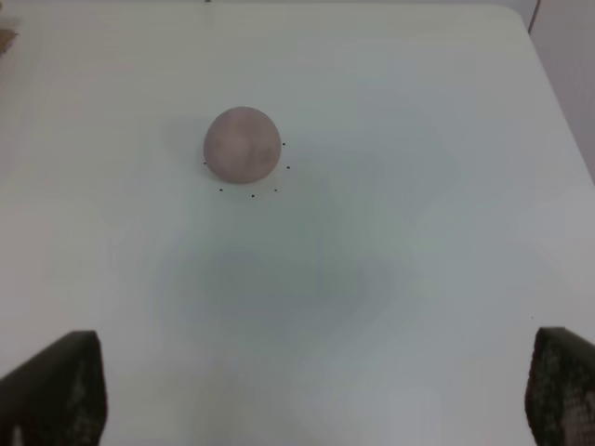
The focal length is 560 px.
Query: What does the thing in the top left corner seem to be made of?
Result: Possibly wood or cardboard
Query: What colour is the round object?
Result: The round object is a dull pinkish brown.
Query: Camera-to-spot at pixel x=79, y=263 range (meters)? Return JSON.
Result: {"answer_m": 0.433}
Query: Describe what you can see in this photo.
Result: The camera looks down on a pale, smooth surface that is mostly bare, with a single round object on it and a few small dark specks close by. Two dark, blurry gripper fingers show at the lower left and lower right edges. A small part of something brown is visible in the top left corner.
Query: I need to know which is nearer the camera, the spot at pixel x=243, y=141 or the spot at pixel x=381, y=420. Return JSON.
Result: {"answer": "spot at pixel x=381, y=420"}
